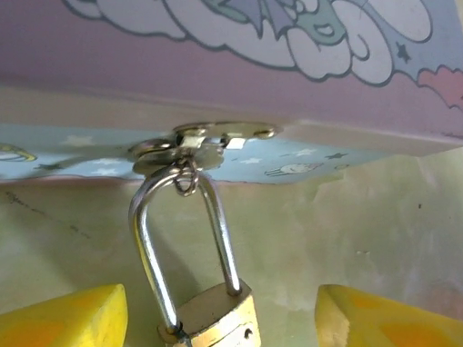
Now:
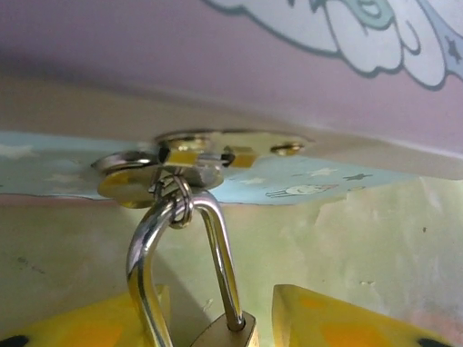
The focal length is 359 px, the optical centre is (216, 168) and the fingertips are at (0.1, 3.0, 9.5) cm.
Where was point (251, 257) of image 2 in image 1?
[256, 229]
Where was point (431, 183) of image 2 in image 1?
[426, 163]
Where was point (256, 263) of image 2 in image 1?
[261, 234]
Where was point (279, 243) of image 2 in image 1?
[281, 217]
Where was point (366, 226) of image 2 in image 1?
[361, 202]
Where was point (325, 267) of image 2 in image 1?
[323, 238]
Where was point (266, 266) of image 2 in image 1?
[270, 237]
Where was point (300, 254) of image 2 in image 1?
[300, 227]
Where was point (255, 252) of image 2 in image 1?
[259, 224]
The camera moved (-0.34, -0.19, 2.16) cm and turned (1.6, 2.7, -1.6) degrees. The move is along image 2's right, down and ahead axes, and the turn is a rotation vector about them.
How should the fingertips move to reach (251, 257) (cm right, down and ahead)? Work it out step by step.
Same point in image 1: (256, 229)
Lens distortion: small
With the camera's turn undone = (256, 229) rotated by (-1.6, -2.7, 1.6) degrees = (237, 240)
Parallax in y = 240 − 257 = -17 px
Pixels from centre = 240 − 168 = 72 px
Depth = (focal length × move down − pixels from centre × move ahead) / parallax = (359 × (-0.19) − 72 × 2.16) / (-17) = (-68.21 − 155.52) / (-17) = -223.73 / (-17) = 13.2 cm
Right of the camera = (x − centre x) × depth / focal length = (251 − 216) × 13.2 / 359 = 1.3 cm
Down from the camera = (y − centre y) × depth / focal length = (257 − 168) × 13.2 / 359 = 3.3 cm
Offset = (right, down, depth) − fingertips = (1.3, 3.3, 13.2) − (0.1, 3.0, 9.5) = (1.2, 0.3, 3.7) cm
Is that point where the fingertips would close? no
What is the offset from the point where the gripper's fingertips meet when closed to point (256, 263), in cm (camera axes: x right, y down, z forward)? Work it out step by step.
Same point in image 1: (261, 234)
Lens distortion: small
With the camera's turn undone = (261, 234) rotated by (-1.6, -2.7, 1.6) degrees = (242, 245)
Parallax in y = 245 − 263 = -18 px
Pixels from centre = 245 − 168 = 77 px
Depth = (focal length × move down − pixels from centre × move ahead) / parallax = (359 × (-0.19) − 77 × 2.16) / (-18) = (-68.21 − 166.32) / (-18) = -234.53 / (-18) = 13.0 cm
Right of the camera = (x − centre x) × depth / focal length = (256 − 216) × 13.0 / 359 = 1.4 cm
Down from the camera = (y − centre y) × depth / focal length = (263 − 168) × 13.0 / 359 = 3.4 cm
Offset = (right, down, depth) − fingertips = (1.4, 3.4, 13.0) − (0.1, 3.0, 9.5) = (1.3, 0.4, 3.5) cm
Is that point where the fingertips would close? no
